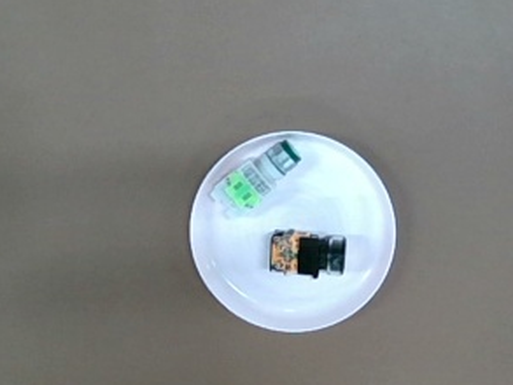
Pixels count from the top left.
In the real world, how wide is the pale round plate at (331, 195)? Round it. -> about 18 cm
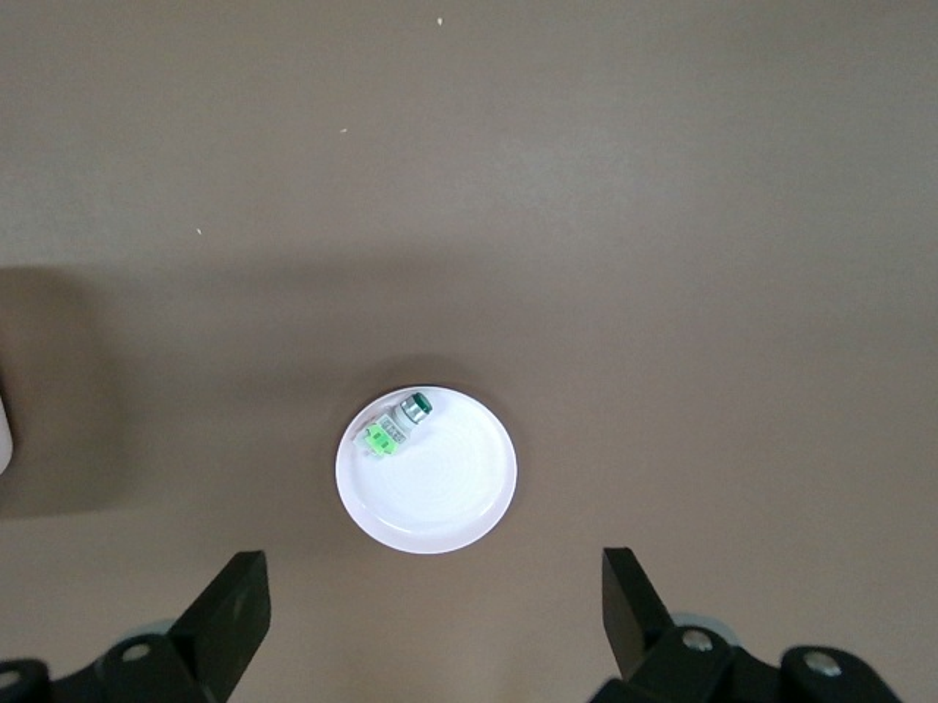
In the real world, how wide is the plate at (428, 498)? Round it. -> about 18 cm
